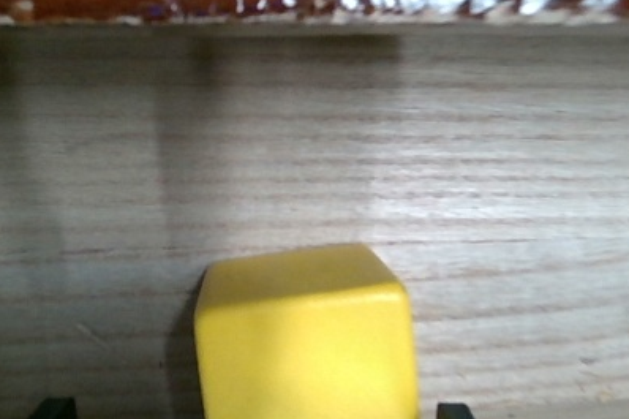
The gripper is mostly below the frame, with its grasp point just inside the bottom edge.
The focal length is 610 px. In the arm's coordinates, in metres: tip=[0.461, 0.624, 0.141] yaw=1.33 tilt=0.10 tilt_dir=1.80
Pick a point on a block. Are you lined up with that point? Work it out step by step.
Block: at (304, 369)
Where the gripper would land: (262, 418)
Gap right in the image: about 0.009 m
Gap up in the image: about 0.023 m
Image right, in the arm's axes = (cos(yaw), sin(yaw)) = (cos(1.33), sin(1.33)) = (0.238, 0.971)
Image up, in the arm's axes = (-sin(yaw), cos(yaw)) = (-0.971, 0.238)
Move = gap right * image right + gap up * image up = 0.009 * (0.238, 0.971) + 0.023 * (-0.971, 0.238) = (-0.020, 0.014) m
New position = tip + move = (0.461, 0.624) + (-0.020, 0.014) = (0.441, 0.638) m
Length of the move = sqrt((-0.020)^2 + 0.014^2) = 0.024 m
Lined up (within 0.02 m)? 0.024 >= 0.02, so no
